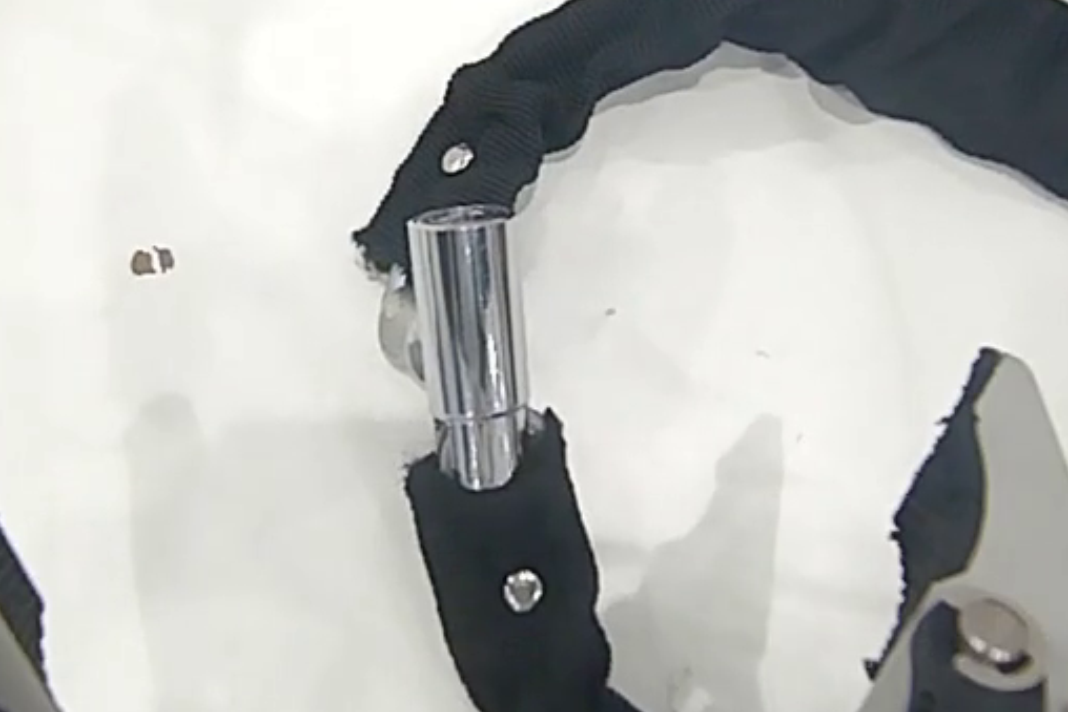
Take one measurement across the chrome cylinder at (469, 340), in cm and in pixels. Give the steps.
Physical span ≈ 4.9 cm
Edge pixels: (455, 209), (486, 487)
Span in the image = √((486 - 455)² + (487 - 209)²) = 280 px
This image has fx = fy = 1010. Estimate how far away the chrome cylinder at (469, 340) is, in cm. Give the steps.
Distance from the camera = focal length × physical span / span in the image = 1010 × 4.9 / 280 = 17.7 cm
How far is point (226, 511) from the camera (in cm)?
20.4
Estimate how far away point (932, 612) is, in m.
0.087
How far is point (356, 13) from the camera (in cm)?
22.3
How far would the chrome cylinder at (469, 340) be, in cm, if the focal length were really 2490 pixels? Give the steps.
Distance from the camera = focal length × physical span / span in the image = 2490 × 4.9 / 280 = 43.6 cm
